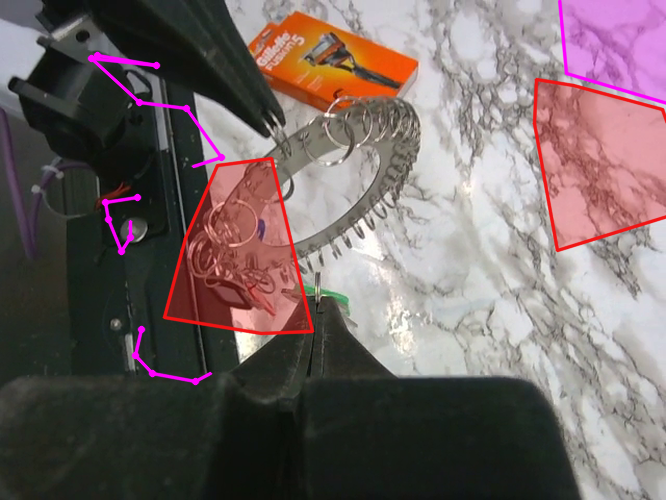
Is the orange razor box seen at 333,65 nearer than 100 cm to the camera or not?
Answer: yes
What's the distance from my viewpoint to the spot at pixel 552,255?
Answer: I'd estimate 40.1 cm.
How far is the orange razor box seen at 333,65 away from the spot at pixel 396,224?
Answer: I get 20.8 cm.
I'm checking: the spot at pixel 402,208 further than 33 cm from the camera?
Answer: yes
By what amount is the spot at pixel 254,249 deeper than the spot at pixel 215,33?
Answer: Around 7.6 cm, I think.
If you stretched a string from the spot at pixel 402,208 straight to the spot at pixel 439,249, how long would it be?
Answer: The distance is about 5.8 cm.
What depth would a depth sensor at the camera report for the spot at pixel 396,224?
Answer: Depth: 42.5 cm.
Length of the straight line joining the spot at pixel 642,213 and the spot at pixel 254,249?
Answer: 40.3 cm or so.
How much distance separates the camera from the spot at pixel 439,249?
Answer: I'd say 41.2 cm.
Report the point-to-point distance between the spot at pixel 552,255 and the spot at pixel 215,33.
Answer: About 37.1 cm apart.
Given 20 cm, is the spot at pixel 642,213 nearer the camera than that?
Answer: no
